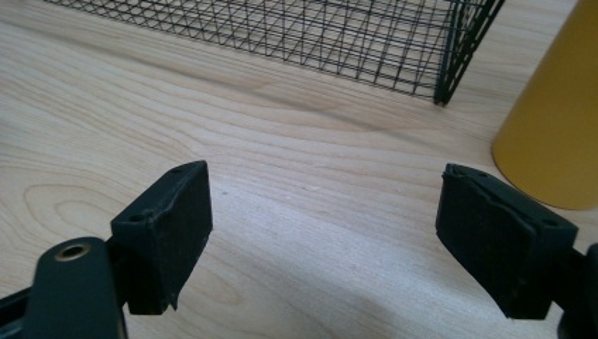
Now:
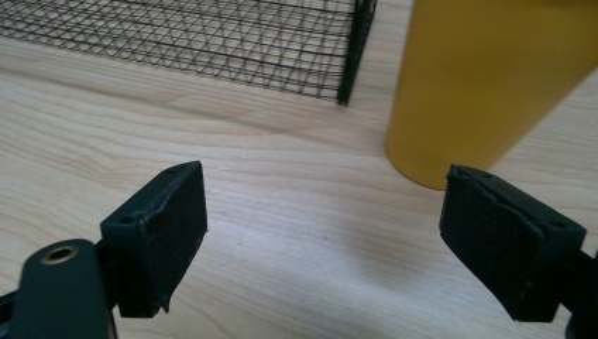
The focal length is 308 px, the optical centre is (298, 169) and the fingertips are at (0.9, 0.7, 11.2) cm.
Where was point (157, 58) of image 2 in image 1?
[239, 42]
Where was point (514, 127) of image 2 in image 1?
out of view
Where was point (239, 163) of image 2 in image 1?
[336, 160]
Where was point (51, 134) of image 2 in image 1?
[140, 115]
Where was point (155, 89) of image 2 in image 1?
[239, 74]
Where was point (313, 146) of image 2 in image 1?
[413, 148]
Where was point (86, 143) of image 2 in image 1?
[175, 126]
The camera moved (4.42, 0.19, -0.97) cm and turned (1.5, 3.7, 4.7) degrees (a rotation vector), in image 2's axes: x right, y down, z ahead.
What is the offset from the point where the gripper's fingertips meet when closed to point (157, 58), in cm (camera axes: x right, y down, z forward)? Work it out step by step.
Same point in image 1: (239, 42)
Lens distortion: small
With the camera's turn undone = (239, 42) rotated by (-1.5, -3.7, -4.7) degrees = (209, 56)
Disparity in x = 209 − 157 = 52 px
Pixels from centre = 209 − 298 = -89 px
Depth = (focal length × move right − pixels from centre × move ahead) / disparity = (308 × 4.42 − (-89) × (-0.97)) / 52 = (1361.36 − 86.33) / 52 = 1275.03 / 52 = 24.5 cm
Right of the camera = (x − centre x) × depth / focal length = (157 − 298) × 24.5 / 308 = -11.2 cm
Down from the camera = (y − centre y) × depth / focal length = (58 − 169) × 24.5 / 308 = -8.8 cm
Offset = (right, down, depth) − fingertips = (-11.2, -8.8, 24.5) − (0.9, 0.7, 11.2) = (-12.1, -9.5, 13.3) cm
Between the fingers? no
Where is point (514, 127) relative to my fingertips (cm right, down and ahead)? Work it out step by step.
Same point in image 1: out of view, so can't triangulate
Depth by eye ≈ 12.7 cm
Right of the camera = (x − centre x) × depth / focal length = (514 − 298) × 12.7 / 308 = 8.9 cm
Down from the camera = (y − centre y) × depth / focal length = (127 − 169) × 12.7 / 308 = -1.7 cm
Offset = (right, down, depth) − fingertips = (8.9, -1.7, 12.7) − (0.9, 0.7, 11.2) = (8.0, -2.4, 1.5) cm
Between the fingers? no
